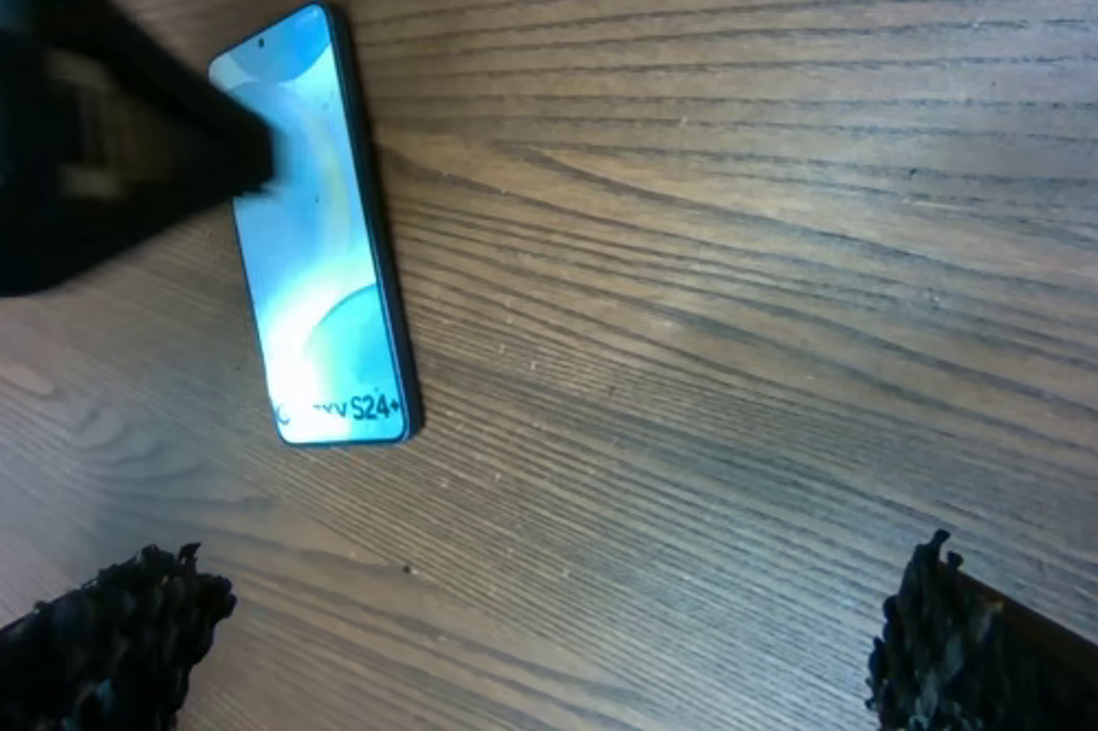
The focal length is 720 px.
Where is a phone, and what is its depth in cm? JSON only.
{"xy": [311, 227], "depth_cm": 26.5}
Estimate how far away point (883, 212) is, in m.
0.17
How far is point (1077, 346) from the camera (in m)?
0.16
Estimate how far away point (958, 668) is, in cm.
8.1
